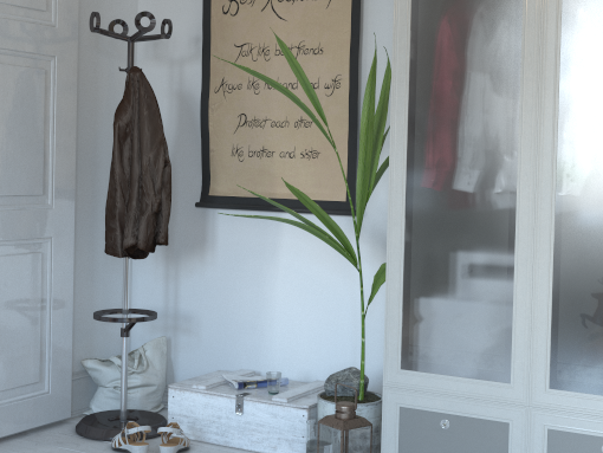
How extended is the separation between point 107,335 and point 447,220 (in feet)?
7.69

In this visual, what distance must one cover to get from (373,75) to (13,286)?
1.60 m

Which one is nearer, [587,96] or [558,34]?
[558,34]

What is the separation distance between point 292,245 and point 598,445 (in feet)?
5.59

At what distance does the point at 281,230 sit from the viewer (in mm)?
4370

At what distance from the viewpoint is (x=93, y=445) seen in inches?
159

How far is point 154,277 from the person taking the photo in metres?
4.72

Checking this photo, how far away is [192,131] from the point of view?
4578mm

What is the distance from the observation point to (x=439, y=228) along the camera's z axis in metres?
6.17

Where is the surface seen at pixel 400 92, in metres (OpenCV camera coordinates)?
(0.31, -0.42, 3.26)

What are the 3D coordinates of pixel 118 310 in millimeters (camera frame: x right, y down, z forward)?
(-750, 344, 4344)

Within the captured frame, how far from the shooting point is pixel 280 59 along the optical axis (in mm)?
4297

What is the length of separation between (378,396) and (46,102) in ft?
5.66

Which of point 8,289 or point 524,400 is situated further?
point 8,289

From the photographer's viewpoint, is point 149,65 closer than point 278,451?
No

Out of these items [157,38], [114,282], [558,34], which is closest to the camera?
[558,34]

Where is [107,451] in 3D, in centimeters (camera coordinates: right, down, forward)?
(-72, 84, 396)

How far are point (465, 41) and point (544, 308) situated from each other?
3391 mm

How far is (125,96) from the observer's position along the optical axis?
410cm

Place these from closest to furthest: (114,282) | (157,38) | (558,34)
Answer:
1. (558,34)
2. (157,38)
3. (114,282)

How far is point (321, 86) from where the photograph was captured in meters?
4.21

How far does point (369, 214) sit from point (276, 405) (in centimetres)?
83

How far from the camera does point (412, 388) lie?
10.8 ft
